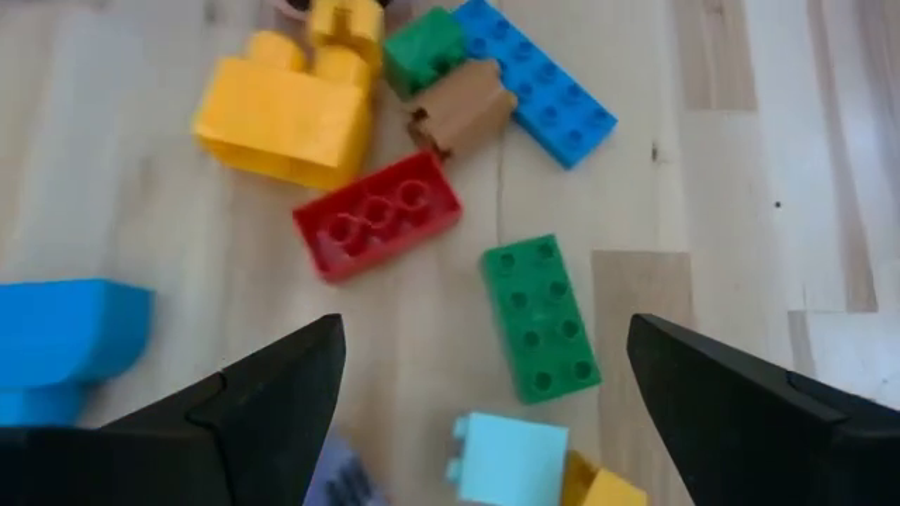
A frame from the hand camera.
[INFO] deeper of the yellow block at (286, 114) and the long blue block at (539, 80): long blue block
[INFO] the red block at (376, 212) size along longest axis (mm): 63
[INFO] the yellow block at (286, 114) to the green block at (542, 316) dist (mm): 132
